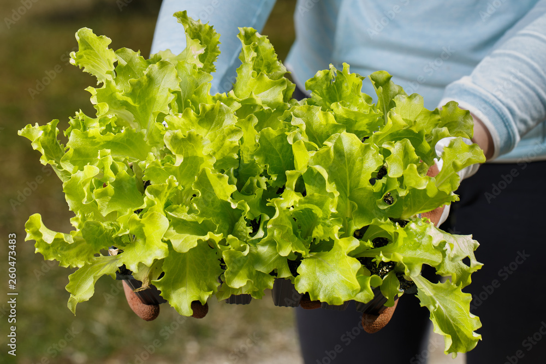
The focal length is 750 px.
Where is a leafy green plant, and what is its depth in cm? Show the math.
Position in the image: (255, 183)
Edge pixels: (22, 133), (474, 242)
Apparent span = sqrt((474 - 22)^2 + (242 - 133)^2) = 465 px
True span ≈ 47.0 cm
Depth = focal length * true span / apparent span = 750 * 47.0 / 465 = 75.8 cm
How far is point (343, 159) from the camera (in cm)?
73.2
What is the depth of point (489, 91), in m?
0.938
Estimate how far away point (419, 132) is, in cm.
79.2
